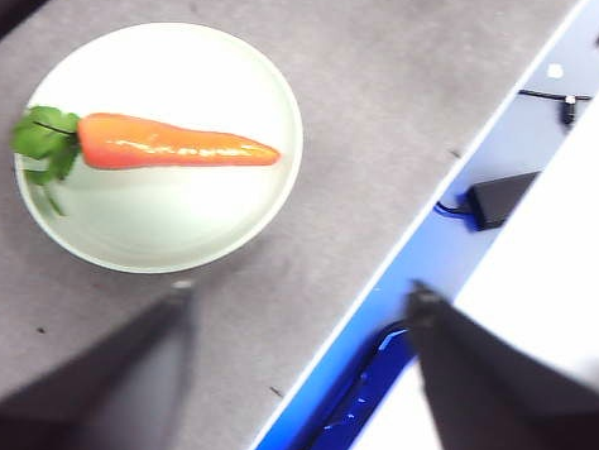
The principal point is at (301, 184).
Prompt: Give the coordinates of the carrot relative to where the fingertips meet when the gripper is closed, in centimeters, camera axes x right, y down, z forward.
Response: (-8.8, -5.5, 27.5)

